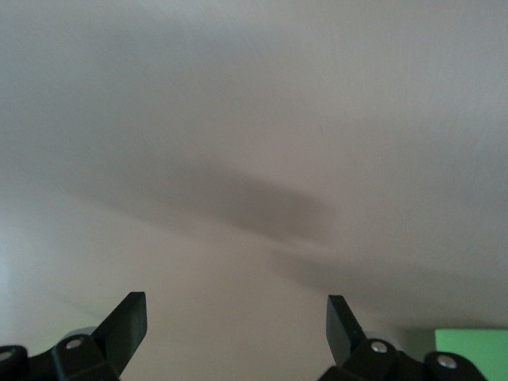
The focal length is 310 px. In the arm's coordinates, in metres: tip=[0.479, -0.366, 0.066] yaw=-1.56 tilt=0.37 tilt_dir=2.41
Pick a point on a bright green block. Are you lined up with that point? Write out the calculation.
Bright green block: pixel (484, 347)
Spot straight below the gripper: (266, 244)
Offset right in the image ≈ 0.153 m
Offset up in the image ≈ -0.060 m
Image right, in the arm's axes = (cos(yaw), sin(yaw)) = (cos(-1.56), sin(-1.56)) = (0.011, -1.000)
Image up, in the arm's axes = (-sin(yaw), cos(yaw)) = (1.000, 0.011)
Move = offset right × image right + offset up × image up = 0.153 × (0.011, -1.000) + (-0.060) × (1.000, 0.011) = (-0.058, -0.154) m
New position = tip + move = (0.479, -0.366) + (-0.058, -0.154) = (0.421, -0.520) m
Distance to move = √((-0.058)² + (-0.154)²) = 0.165 m
Lined up (within 0.02 m)? 0.165 ≥ 0.02, so no
